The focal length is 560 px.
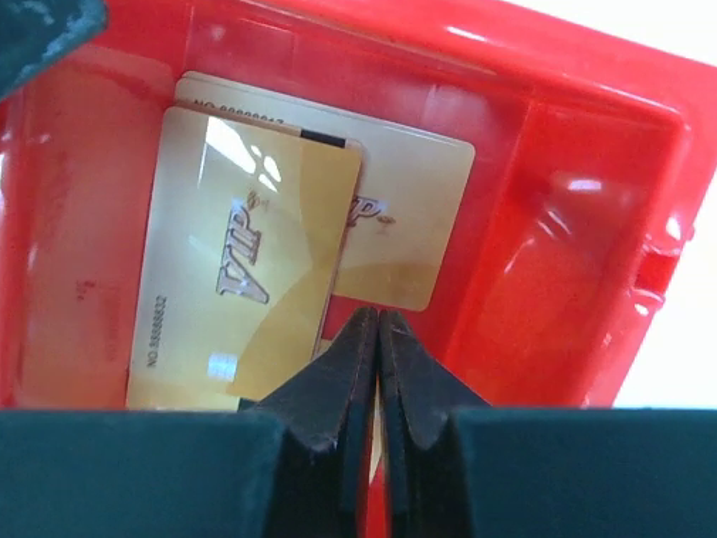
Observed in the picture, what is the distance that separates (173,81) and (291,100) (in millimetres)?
33

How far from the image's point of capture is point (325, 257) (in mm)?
178

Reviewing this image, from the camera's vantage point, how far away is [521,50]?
0.279 ft

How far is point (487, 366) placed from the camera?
0.520 feet

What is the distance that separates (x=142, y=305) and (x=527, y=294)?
0.381 ft

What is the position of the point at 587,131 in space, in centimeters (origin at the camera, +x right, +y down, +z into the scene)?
(5.3, -3.2, 12.5)

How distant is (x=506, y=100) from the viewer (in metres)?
0.165

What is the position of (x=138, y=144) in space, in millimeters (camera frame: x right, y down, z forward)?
(-56, -32, 145)

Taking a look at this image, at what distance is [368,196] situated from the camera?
0.173 m

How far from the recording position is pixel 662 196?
3.80 inches

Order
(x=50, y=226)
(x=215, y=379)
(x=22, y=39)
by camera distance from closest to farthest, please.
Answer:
(x=22, y=39)
(x=50, y=226)
(x=215, y=379)

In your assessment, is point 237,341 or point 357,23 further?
point 237,341

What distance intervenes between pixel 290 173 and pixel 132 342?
2.94 inches

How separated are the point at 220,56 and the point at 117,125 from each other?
4.1 centimetres

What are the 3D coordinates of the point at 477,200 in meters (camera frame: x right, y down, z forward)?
(0.038, -0.022, 0.176)

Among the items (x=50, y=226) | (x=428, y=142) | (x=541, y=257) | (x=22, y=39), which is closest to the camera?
(x=22, y=39)

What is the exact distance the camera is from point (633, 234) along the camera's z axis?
0.338ft

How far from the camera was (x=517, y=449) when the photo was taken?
32mm

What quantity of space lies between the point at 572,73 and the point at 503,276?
8.0 centimetres

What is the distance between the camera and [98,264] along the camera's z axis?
0.139 meters

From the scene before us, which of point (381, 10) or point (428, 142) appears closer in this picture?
point (381, 10)

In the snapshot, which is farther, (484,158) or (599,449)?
(484,158)

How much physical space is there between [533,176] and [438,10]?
0.079 meters
